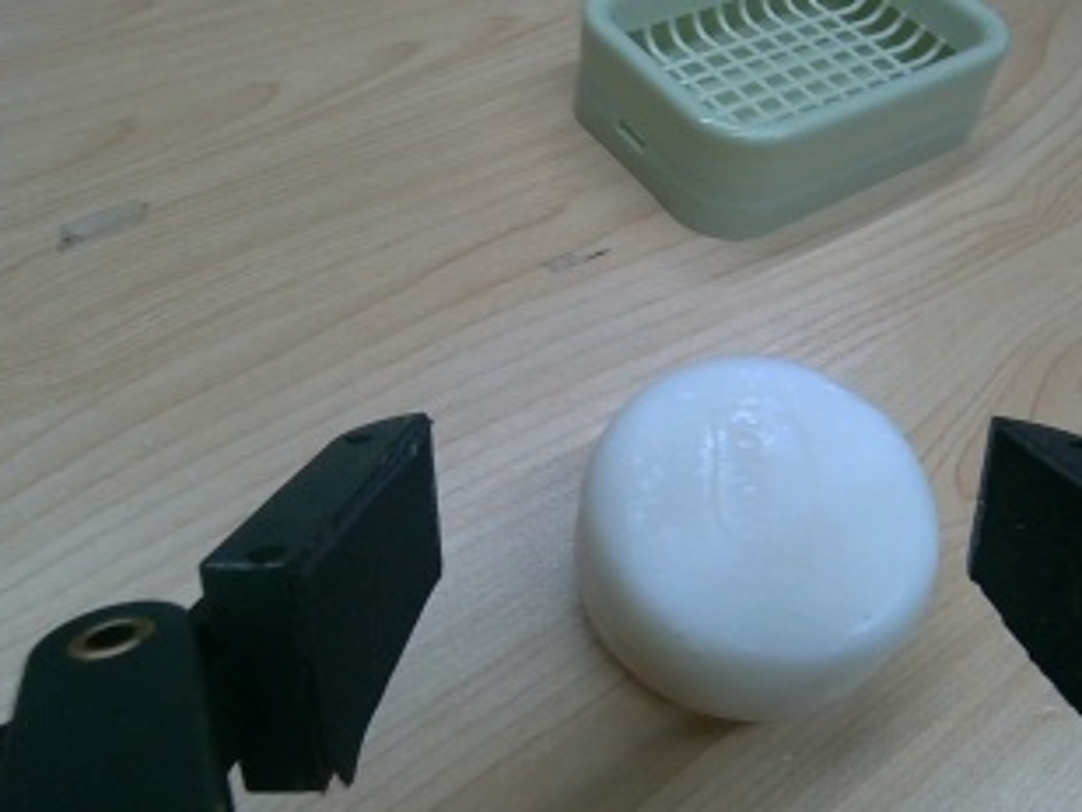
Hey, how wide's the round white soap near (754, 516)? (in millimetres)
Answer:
62 millimetres
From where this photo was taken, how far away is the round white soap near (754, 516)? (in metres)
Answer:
0.129 metres
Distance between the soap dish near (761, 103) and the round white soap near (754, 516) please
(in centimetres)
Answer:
15.2 centimetres
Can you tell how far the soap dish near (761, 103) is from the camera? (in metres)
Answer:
0.230 metres
